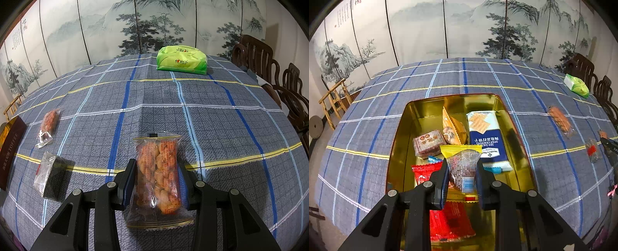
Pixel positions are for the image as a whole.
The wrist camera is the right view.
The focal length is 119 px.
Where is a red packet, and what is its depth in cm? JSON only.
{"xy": [448, 212], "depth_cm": 12.0}
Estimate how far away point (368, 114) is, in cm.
26.6
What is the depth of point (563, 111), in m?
0.255
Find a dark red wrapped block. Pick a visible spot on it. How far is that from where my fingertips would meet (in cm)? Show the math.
Where the fingertips would meet: at (462, 162), depth ≈ 13.1 cm
Dark red wrapped block: at (427, 145), depth ≈ 17.4 cm
Forward = object depth − fingertip depth = 17.4 − 13.1 = 4.3 cm
Right of the fingertips ≈ -5.2 cm
Down from the fingertips ≈ -1.3 cm
Straight-line distance = √(forward² + right² + down²) = √(4.3² + (-5.2)² + (-1.3)²) = 6.9 cm
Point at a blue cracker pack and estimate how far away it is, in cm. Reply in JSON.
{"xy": [487, 143], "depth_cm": 18.2}
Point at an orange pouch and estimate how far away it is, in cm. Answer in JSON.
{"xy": [452, 128], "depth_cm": 16.7}
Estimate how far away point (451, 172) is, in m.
0.099
